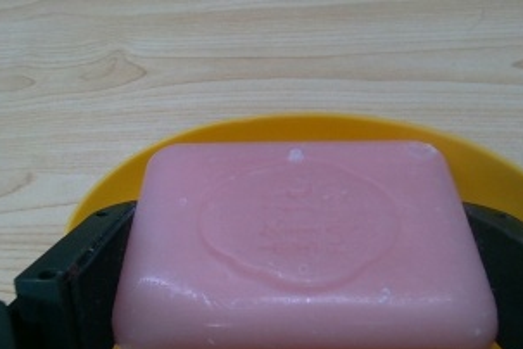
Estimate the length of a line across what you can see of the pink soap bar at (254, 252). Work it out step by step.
True size ≈ 7.1 cm
Edges: (126, 256), (475, 247)
Size in pixels = √((475 − 126)² + (256 − 247)²) = 349 px
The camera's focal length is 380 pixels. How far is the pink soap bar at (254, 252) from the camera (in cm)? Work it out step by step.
Distance from the camera = focal length × true size ÷ size in pixels = 380 × 7.1 ÷ 349 = 7.7 cm
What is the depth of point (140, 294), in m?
0.072
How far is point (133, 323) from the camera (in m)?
0.071
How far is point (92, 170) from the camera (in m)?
0.177
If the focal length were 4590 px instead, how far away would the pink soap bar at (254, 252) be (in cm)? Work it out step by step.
Distance from the camera = focal length × true size ÷ size in pixels = 4590 × 7.1 ÷ 349 = 93.4 cm
